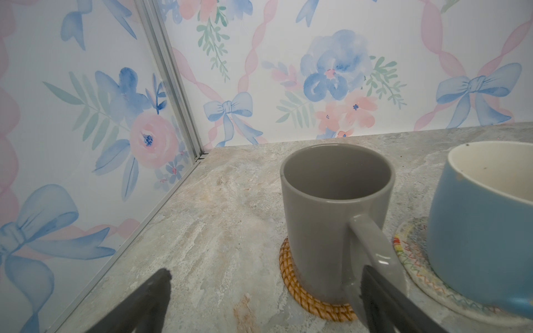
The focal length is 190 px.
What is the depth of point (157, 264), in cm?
24.4
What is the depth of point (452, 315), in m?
0.157
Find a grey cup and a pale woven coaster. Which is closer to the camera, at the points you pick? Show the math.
Grey cup: pixel (334, 207), depth ≈ 11.2 cm
Pale woven coaster: pixel (415, 259), depth ≈ 19.2 cm
Comparison: 11.2 < 19.2
Answer: grey cup
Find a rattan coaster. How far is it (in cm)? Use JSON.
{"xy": [300, 297], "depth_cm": 18.0}
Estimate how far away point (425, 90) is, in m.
0.424
